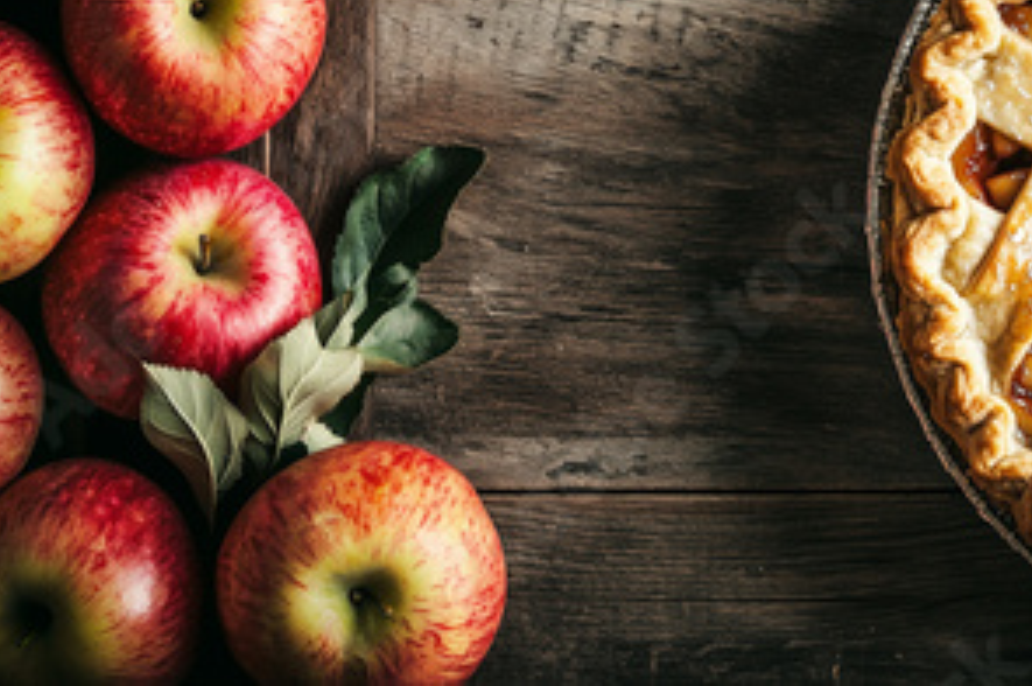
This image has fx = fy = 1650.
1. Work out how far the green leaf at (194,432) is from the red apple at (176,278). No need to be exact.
Approximately 4cm.
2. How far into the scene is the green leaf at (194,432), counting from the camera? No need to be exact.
I'd say 44cm.
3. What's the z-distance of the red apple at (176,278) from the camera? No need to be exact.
About 44cm.
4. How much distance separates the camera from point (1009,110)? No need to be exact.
It's about 44cm away.
